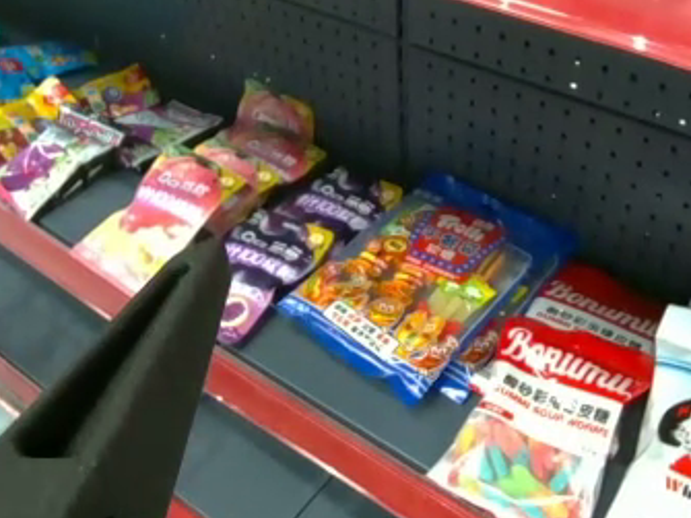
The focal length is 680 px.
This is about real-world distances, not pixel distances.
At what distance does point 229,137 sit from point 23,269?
630 millimetres

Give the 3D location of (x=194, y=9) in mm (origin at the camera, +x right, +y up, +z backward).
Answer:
(-173, 295, -850)

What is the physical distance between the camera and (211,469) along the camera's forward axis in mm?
976

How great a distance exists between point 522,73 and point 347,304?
25.6cm

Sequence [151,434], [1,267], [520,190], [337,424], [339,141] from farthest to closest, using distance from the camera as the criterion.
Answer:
[1,267]
[339,141]
[520,190]
[337,424]
[151,434]

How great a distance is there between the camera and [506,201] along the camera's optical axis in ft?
2.243

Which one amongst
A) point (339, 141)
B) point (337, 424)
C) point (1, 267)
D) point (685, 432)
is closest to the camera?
point (685, 432)

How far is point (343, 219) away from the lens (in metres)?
0.709

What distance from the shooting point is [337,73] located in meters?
0.750

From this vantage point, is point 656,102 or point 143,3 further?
point 143,3

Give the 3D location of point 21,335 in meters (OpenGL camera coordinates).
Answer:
(-0.519, -0.127, -1.182)

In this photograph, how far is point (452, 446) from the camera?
0.508m

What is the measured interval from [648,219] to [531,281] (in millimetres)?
120

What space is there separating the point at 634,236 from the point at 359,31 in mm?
336

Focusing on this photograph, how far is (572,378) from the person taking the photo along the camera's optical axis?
1.644ft

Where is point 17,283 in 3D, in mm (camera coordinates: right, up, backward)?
(-560, -46, -1265)

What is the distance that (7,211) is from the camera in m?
0.780

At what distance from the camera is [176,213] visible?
718 mm

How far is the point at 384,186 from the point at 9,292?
31.85 inches

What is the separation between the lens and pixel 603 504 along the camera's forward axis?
0.466 metres

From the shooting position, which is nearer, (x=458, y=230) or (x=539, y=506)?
(x=539, y=506)

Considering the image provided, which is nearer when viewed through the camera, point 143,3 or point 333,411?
point 333,411

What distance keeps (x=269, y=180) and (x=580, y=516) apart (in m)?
0.473
